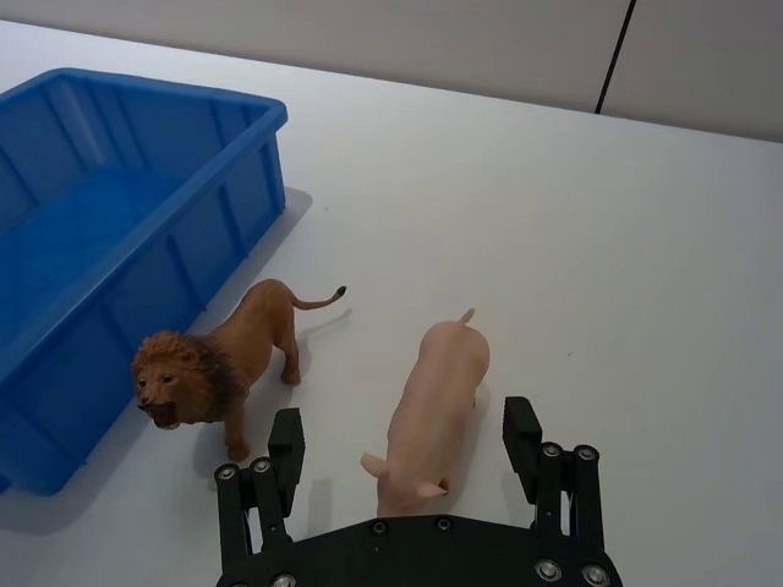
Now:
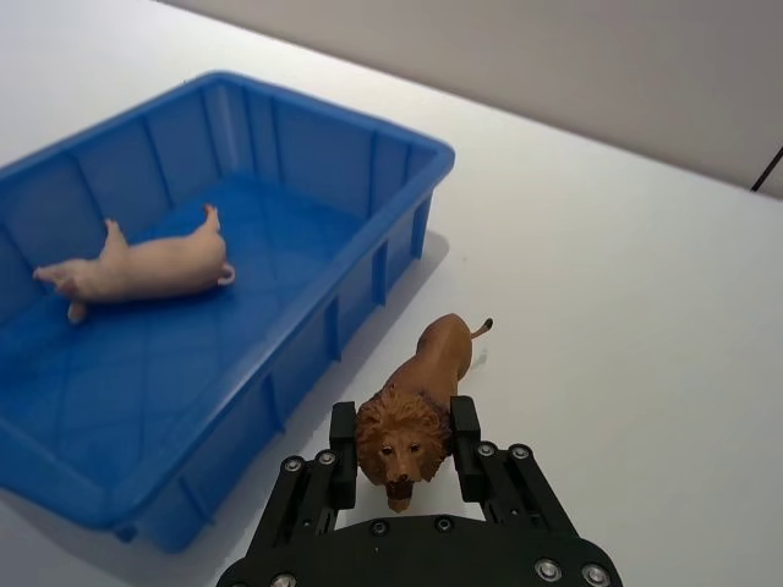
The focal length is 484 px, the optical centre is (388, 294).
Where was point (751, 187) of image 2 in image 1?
[594, 111]
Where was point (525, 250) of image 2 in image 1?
[384, 191]
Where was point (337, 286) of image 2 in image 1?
[166, 228]
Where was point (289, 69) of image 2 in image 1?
[155, 69]
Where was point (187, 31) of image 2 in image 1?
[48, 47]
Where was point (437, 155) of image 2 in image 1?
[269, 110]
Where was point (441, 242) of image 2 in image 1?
[304, 198]
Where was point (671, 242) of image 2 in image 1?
[517, 165]
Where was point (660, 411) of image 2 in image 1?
[503, 302]
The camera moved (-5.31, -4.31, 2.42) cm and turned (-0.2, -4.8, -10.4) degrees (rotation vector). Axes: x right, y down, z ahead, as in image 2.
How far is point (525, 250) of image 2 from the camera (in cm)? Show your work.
Same point in image 1: (384, 191)
Lens distortion: small
Without the rotation = (384, 191) rotated by (0.2, 4.8, 10.4) degrees = (443, 193)
Shift in x = 443 − 525 = -82 px
Pixels from centre = 443 − 388 = 55 px
Depth = (focal length × move right − pixels from centre × move ahead) / shift = (484 × (-5.31) − 55 × 2.42) / (-82) = (-2570.04 − 133.1) / (-82) = -2703.14 / (-82) = 33.0 cm
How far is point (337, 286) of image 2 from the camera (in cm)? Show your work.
Same point in image 1: (166, 228)
Lens distortion: small
Without the rotation = (166, 228) rotated by (0.2, 4.8, 10.4) degrees = (228, 194)
Shift in x = 228 − 337 = -109 px
Pixels from centre = 228 − 388 = -160 px
Depth = (focal length × move right − pixels from centre × move ahead) / shift = (484 × (-5.31) − (-160) × 2.42) / (-109) = (-2570.04 − (-387.2)) / (-109) = -2182.84 / (-109) = 20.0 cm
